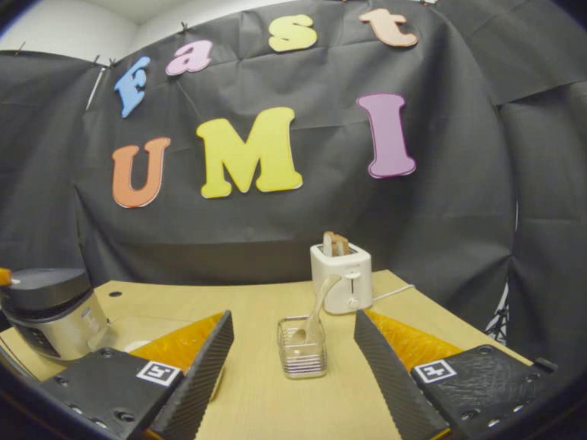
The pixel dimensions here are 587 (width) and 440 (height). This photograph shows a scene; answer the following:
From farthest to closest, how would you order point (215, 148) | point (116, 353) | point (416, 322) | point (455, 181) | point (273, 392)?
point (215, 148) → point (455, 181) → point (416, 322) → point (273, 392) → point (116, 353)

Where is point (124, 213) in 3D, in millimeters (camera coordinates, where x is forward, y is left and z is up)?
(854, 695, 35)

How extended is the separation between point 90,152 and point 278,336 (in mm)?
1238

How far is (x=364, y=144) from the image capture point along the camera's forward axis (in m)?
0.71

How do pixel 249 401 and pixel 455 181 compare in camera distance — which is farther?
pixel 455 181

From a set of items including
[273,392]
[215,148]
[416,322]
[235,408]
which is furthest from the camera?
[215,148]

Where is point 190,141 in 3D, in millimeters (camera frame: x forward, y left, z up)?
(823, 378, 331)

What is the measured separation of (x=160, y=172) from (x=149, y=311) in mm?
574

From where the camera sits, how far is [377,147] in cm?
70.2

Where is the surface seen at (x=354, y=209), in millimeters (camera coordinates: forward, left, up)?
(752, -189, 40)

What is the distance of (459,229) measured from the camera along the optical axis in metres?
0.68

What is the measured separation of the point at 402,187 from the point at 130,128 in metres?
1.12

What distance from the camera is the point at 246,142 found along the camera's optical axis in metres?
0.78

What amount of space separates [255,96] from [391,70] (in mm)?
493

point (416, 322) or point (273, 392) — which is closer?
point (273, 392)

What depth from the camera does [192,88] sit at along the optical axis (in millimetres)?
808

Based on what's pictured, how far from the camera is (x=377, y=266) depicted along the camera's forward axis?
2.636 ft

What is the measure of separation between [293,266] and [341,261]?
0.944 feet

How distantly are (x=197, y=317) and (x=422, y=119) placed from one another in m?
0.95

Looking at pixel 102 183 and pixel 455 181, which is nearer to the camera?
pixel 455 181

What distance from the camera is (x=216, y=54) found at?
2.595 feet

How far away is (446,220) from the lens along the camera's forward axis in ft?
2.29

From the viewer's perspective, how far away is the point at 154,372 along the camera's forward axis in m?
0.06
